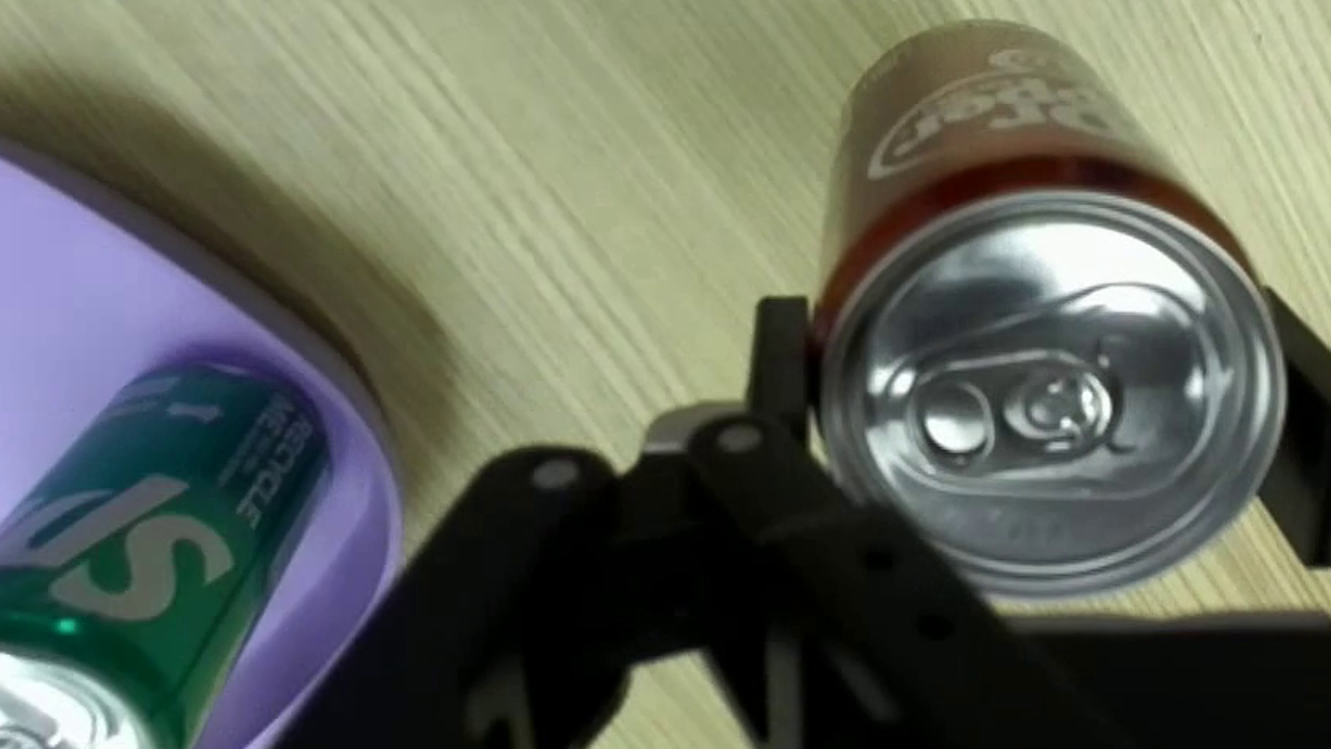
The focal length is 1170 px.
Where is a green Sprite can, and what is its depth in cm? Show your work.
Location: (32, 706)
Edge pixels: (6, 522), (209, 708)
Span in pixels = √((209 − 6)² + (708 − 522)²) = 275 px
Actual span ≈ 5.4 cm
Distance = focal length × actual span / span in pixels = 1170 × 5.4 / 275 = 23.0 cm
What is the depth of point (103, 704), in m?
0.21
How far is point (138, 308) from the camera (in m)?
0.30
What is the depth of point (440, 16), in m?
0.28
